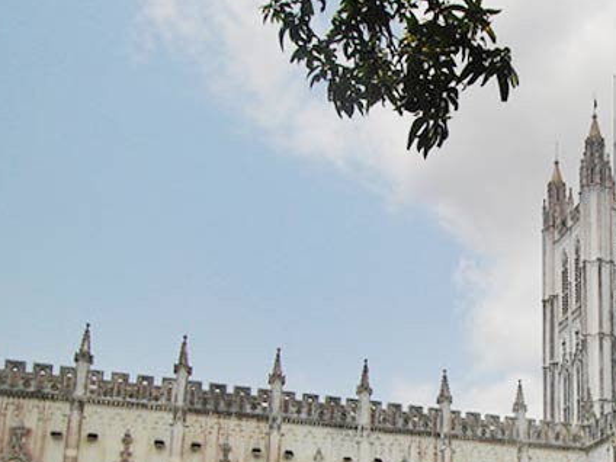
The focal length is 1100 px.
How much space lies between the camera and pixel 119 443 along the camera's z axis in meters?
44.4

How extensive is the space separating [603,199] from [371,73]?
6302 cm

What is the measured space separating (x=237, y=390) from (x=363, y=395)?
17.4ft

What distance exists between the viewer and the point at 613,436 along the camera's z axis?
46454 mm

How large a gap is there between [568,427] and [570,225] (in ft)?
84.8

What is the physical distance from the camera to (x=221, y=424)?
45.7 metres

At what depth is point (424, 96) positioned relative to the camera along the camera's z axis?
29.4 ft

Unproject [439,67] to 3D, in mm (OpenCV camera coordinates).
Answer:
(1070, -1325, 8967)

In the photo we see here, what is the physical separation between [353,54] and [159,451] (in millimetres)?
36523

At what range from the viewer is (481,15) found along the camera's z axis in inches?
349

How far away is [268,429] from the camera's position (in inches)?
1806

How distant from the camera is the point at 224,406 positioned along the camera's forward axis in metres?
46.0

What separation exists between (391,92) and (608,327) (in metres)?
59.7

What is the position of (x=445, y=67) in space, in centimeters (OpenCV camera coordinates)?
(112, -133, 897)

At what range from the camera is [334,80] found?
33.2 ft

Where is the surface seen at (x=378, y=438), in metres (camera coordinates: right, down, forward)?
(3.01, 8.83, 47.06)

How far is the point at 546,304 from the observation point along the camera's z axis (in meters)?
74.0
